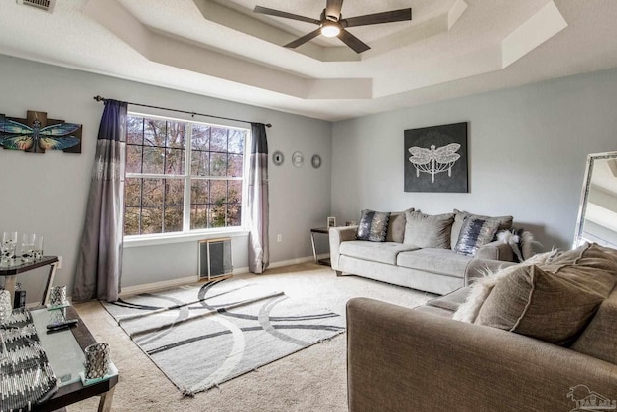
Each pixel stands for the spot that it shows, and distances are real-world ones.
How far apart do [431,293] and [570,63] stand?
8.78ft

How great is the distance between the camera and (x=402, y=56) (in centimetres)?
349

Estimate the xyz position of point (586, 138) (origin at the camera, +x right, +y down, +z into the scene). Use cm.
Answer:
(288, -70, 333)

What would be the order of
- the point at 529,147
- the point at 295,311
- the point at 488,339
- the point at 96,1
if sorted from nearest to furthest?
the point at 488,339 → the point at 96,1 → the point at 295,311 → the point at 529,147

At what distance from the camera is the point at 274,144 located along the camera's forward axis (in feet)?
16.1

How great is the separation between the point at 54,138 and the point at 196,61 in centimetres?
162

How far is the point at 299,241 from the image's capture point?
5.30m

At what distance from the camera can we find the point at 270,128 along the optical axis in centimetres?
487

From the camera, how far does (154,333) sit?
2.62 metres

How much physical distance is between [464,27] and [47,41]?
361 cm

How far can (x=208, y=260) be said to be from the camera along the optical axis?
4216 mm

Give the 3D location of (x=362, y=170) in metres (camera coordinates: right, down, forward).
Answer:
(0.90, -0.60, 5.34)

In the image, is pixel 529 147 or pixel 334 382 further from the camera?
pixel 529 147

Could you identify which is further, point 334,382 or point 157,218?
point 157,218

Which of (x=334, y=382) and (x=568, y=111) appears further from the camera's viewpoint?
(x=568, y=111)

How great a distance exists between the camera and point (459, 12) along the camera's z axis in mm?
2695

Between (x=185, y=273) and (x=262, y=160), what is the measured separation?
187 centimetres

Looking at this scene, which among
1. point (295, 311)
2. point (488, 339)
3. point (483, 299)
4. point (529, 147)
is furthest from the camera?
point (529, 147)

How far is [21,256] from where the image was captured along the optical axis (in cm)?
279

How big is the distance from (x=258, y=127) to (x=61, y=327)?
3.51 metres

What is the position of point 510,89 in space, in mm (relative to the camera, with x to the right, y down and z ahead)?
(2407, -1386, 3836)

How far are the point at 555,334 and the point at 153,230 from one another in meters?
3.96

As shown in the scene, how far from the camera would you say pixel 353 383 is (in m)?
1.43
